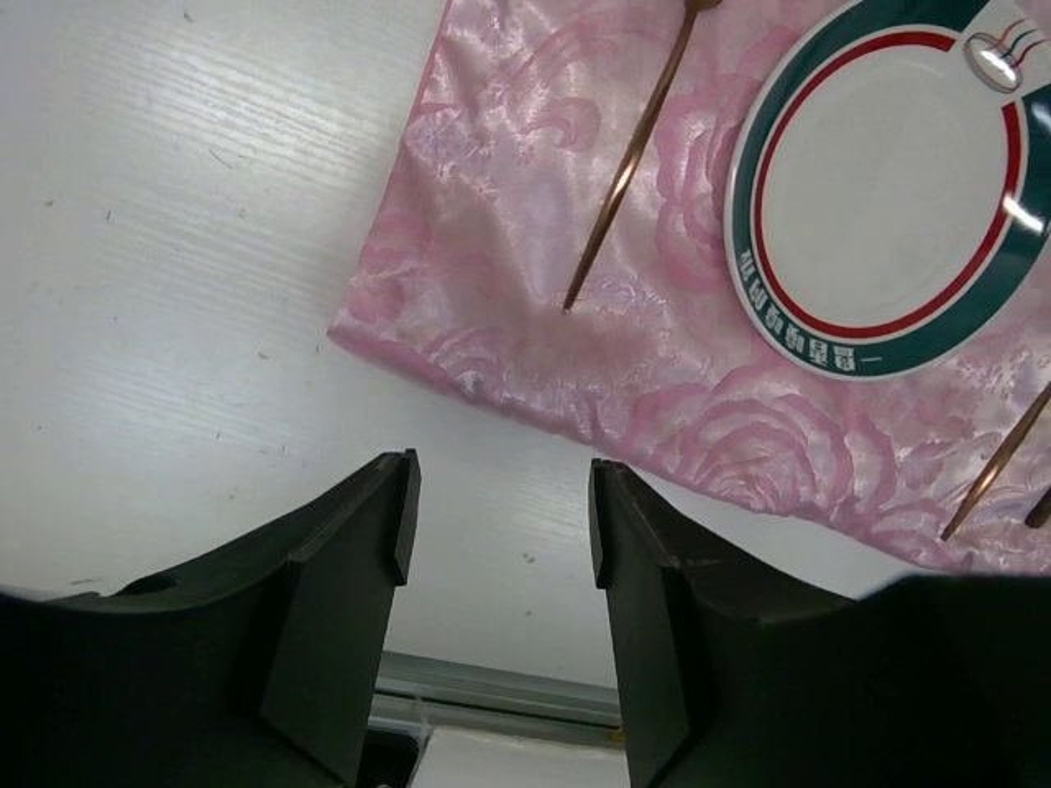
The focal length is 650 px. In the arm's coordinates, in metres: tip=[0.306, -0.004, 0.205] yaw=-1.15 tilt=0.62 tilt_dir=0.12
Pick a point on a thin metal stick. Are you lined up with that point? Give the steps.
Thin metal stick: at (1020, 430)
Where the gripper would land if it went straight down: (441, 330)
Error right in the image ≈ 0.377 m
Error up in the image ≈ -0.082 m
Image right, in the arm's axes = (cos(yaw), sin(yaw)) = (cos(-1.15), sin(-1.15)) = (0.408, -0.913)
Image up, in the arm's axes = (-sin(yaw), cos(yaw)) = (0.913, 0.408)
Move = error right × image right + error up × image up = 0.377 × (0.408, -0.913) + (-0.082) × (0.913, 0.408) = (0.079, -0.378) m
Target = tip + move = (0.306, -0.004) + (0.079, -0.378) = (0.385, -0.382) m
Length of the move = √(0.079² + (-0.378)²) = 0.386 m
Lined up (within 0.02 m)? 0.386 ≥ 0.02, so no
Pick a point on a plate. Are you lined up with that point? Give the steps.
Plate: at (889, 196)
Where the gripper would land if it went straight down: (441, 330)
Error right in the image ≈ 0.248 m
Error up in the image ≈ 0.064 m
Image right, in the arm's axes = (cos(yaw), sin(yaw)) = (cos(-1.15), sin(-1.15)) = (0.408, -0.913)
Image up, in the arm's axes = (-sin(yaw), cos(yaw)) = (0.913, 0.408)
Move = error right × image right + error up × image up = 0.248 × (0.408, -0.913) + 0.064 × (0.913, 0.408) = (0.160, -0.200) m
Target = tip + move = (0.306, -0.004) + (0.160, -0.200) = (0.466, -0.204) m
Length of the move = √(0.160² + (-0.200)²) = 0.256 m
Lined up (within 0.02 m)? 0.256 ≥ 0.02, so no
